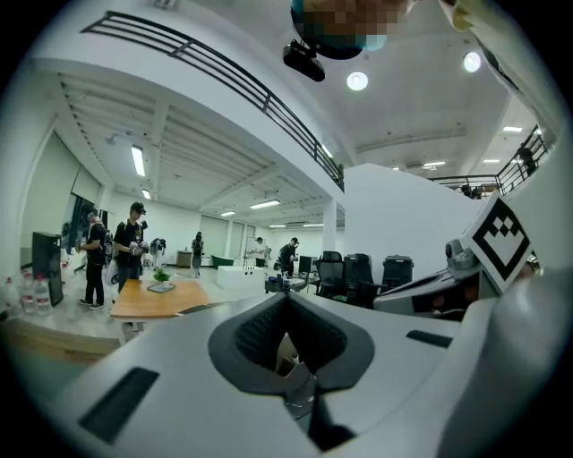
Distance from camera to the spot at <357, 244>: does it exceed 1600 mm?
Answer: Yes.
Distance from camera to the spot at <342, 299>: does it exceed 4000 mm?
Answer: No.
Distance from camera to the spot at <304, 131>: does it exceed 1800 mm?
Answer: Yes.
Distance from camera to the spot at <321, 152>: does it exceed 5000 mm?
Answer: No.
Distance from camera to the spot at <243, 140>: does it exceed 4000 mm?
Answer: No.
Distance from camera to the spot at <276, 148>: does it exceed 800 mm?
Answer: Yes.
